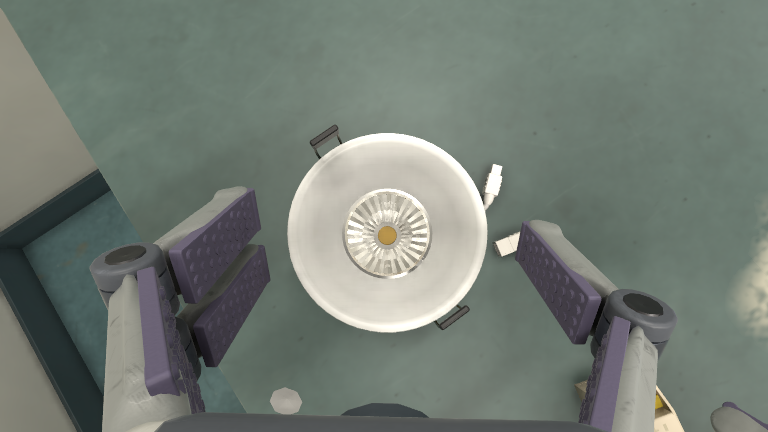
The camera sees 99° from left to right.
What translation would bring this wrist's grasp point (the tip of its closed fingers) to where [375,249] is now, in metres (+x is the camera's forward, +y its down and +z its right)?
(0.046, 0.006, -0.007)

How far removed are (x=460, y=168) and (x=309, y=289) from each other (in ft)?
0.274

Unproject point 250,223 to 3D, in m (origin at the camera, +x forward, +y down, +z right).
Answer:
(0.127, 0.003, -0.052)

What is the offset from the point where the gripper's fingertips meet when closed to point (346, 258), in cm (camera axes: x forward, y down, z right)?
(3.0, 0.9, -2.1)

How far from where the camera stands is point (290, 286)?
0.707 feet

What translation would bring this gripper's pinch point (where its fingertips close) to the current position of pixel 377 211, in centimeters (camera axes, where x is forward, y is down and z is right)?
(4.6, -1.4, -0.6)

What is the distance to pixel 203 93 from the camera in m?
0.235

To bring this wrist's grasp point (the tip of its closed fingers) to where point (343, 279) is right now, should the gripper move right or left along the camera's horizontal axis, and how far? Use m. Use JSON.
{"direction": "left", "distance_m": 0.021}

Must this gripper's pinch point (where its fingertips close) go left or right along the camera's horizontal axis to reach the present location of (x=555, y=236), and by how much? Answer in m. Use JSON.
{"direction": "right", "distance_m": 0.060}

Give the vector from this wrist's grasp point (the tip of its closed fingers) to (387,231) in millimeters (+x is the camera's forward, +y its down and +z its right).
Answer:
(48, -3, 0)

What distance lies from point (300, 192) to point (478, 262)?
8.3 centimetres

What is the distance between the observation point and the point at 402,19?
0.240 metres

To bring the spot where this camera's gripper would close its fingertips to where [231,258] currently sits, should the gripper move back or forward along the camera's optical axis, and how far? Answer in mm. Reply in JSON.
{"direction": "back", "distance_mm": 21}

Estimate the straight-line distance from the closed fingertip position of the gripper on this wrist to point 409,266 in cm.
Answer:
3.8

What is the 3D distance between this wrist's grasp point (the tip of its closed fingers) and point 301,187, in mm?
47

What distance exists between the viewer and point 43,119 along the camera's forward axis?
2.437 ft

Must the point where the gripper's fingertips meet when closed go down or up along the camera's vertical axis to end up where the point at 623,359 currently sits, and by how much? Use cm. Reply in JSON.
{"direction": "down", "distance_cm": 1.9}

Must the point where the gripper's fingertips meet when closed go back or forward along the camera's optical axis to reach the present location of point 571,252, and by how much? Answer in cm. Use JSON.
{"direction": "back", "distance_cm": 2.3}

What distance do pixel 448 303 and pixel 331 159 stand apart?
8.0 cm

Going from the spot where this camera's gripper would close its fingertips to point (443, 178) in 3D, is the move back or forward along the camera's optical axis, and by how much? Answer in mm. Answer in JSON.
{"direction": "forward", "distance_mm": 20}
